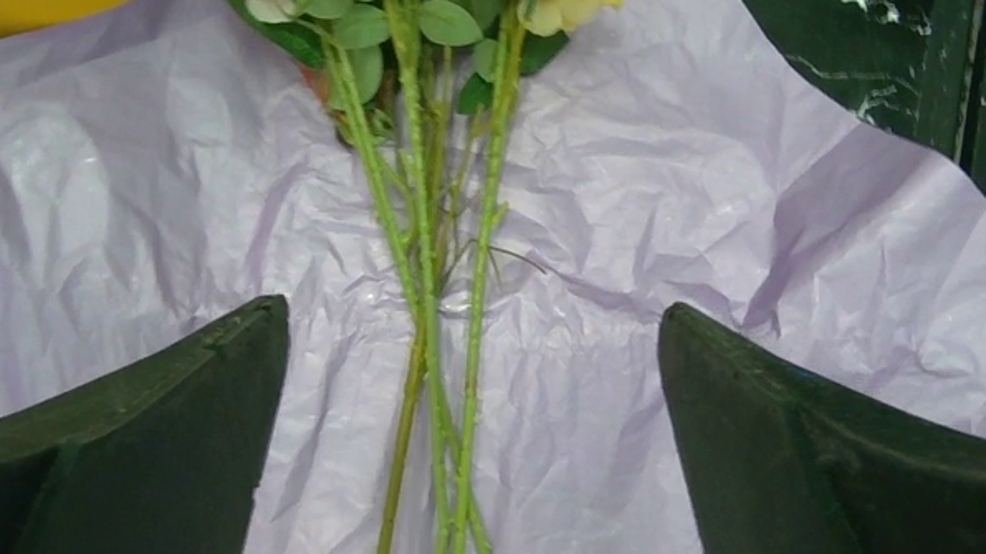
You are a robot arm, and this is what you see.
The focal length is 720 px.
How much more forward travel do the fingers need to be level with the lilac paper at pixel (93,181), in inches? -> Looks like 5.0 inches.
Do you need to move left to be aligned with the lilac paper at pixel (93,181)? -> Yep
